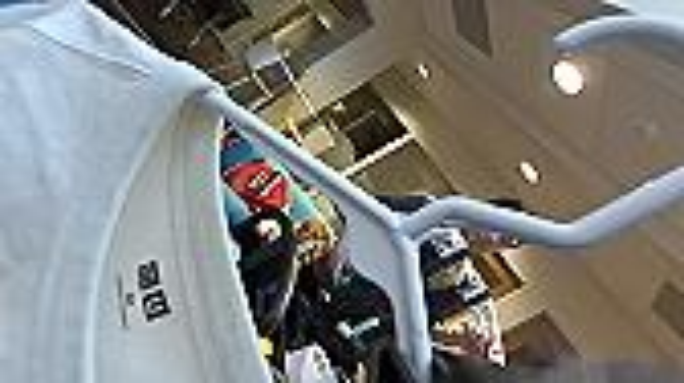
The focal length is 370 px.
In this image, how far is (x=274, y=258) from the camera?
970 mm

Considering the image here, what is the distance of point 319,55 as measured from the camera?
393.5 centimetres

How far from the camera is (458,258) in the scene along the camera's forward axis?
1183 millimetres

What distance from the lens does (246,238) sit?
3.904 feet
